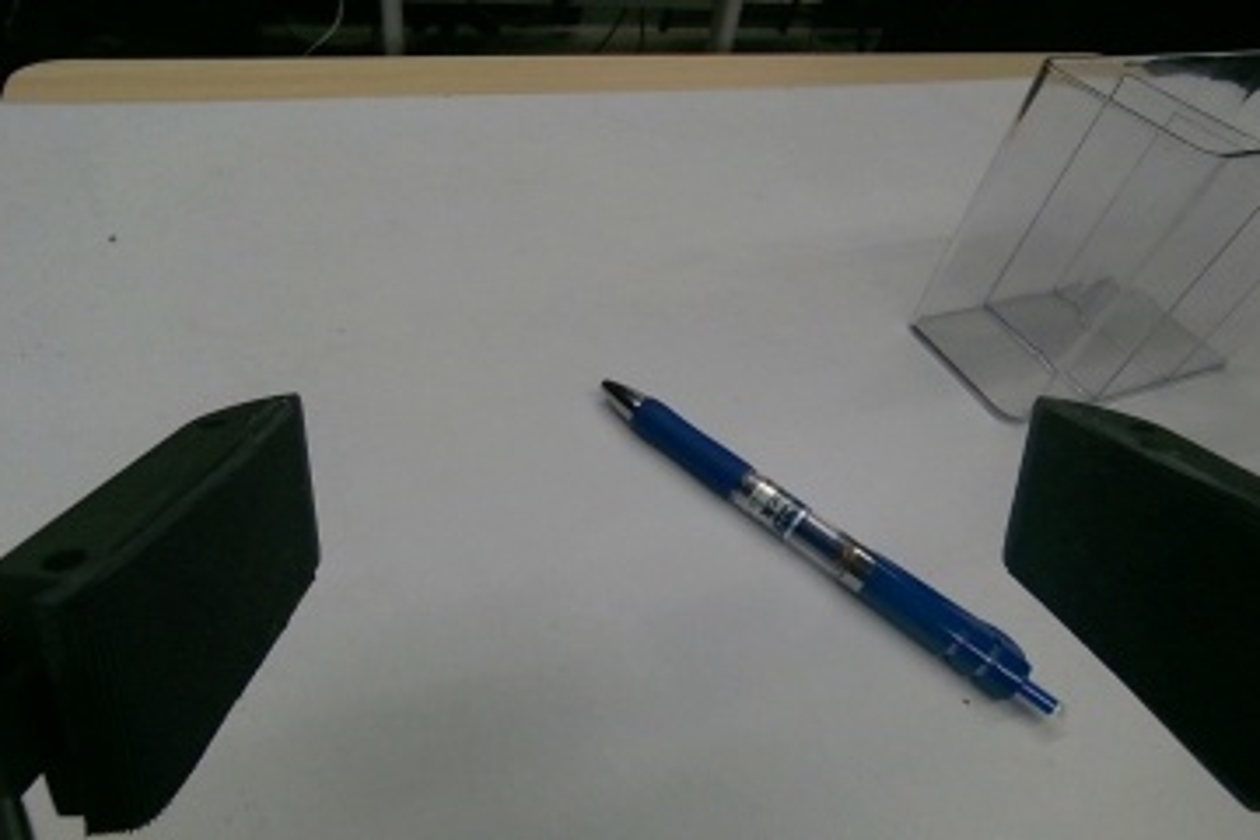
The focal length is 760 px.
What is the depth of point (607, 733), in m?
0.175
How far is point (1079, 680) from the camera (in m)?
0.200
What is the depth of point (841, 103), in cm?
43.8
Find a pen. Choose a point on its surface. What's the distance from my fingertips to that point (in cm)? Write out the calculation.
Where the fingertips would meet: at (680, 433), depth: about 11.2 cm
Pen: at (971, 642), depth: about 19.3 cm
Forward = object depth - fingertip depth = 19.3 - 11.2 = 8.1 cm
Right of the fingertips: about 8.2 cm
Down from the fingertips: about 5.5 cm
Total distance = sqrt(forward^2 + right^2 + down^2) = sqrt(8.1^2 + 8.2^2 + 5.5^2) = 12.8 cm
